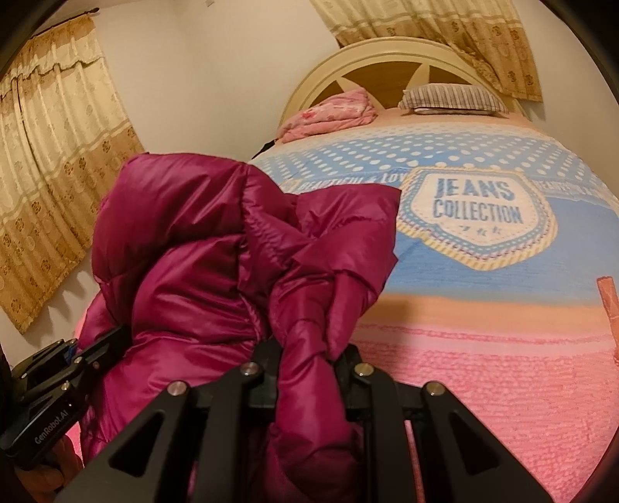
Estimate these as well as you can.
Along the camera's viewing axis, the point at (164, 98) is 1.317 metres out.
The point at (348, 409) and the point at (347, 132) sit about 1.222 metres from each other.
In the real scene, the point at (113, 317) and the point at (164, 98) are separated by 2.067 metres, point to point.
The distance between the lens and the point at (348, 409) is 0.063 metres.
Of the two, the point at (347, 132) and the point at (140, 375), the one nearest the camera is the point at (140, 375).
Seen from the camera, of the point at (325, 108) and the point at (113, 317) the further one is the point at (325, 108).
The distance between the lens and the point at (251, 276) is 0.110 metres.
